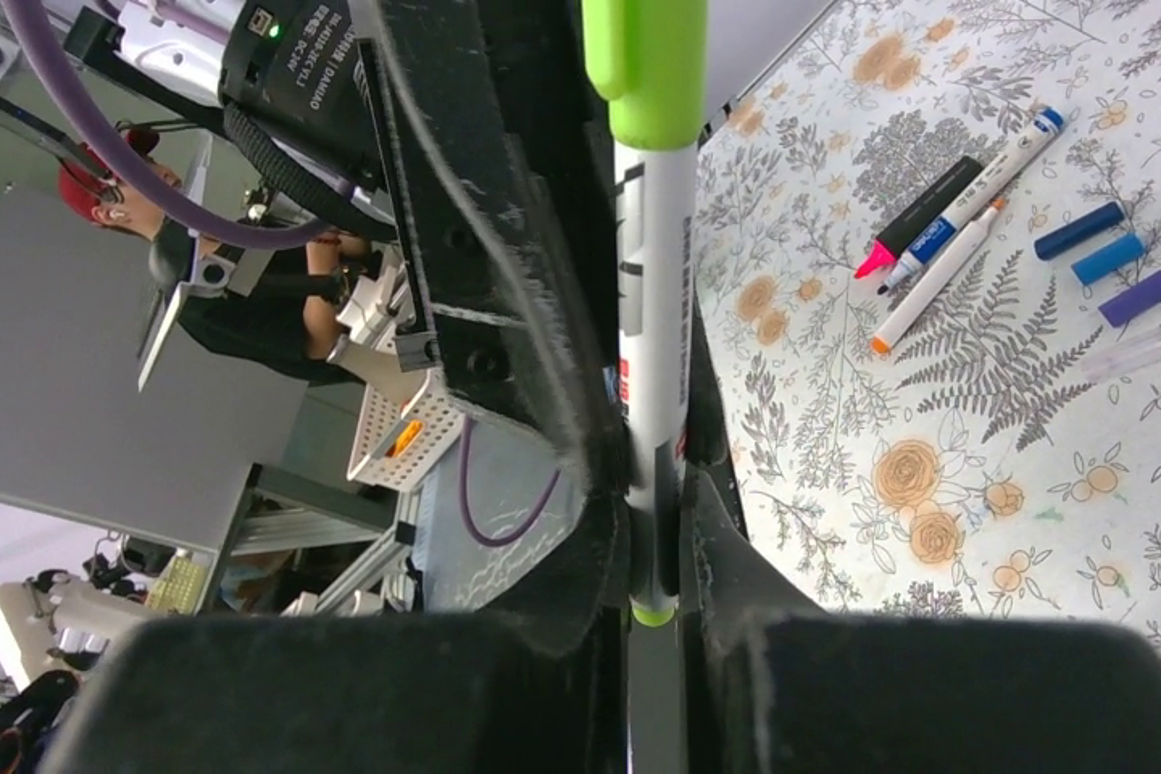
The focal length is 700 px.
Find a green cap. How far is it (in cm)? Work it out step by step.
Position in the image: (642, 33)
Edges: (589, 74), (705, 74)
Size in the image = 705 - 589 = 116 px
Real size ≈ 1.4 cm
Depth = focal length · real size / size in the image = 700 · 1.4 / 116 = 8.4 cm
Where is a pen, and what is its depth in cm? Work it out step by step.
Position in the image: (974, 233)
Edges: (874, 350), (1002, 201)
Size in the image = √((1002 - 874)² + (350 - 201)²) = 196 px
Real size ≈ 11.3 cm
Depth = focal length · real size / size in the image = 700 · 11.3 / 196 = 40.4 cm
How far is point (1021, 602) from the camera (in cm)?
31.2
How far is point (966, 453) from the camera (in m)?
0.362
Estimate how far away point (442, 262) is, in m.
0.158
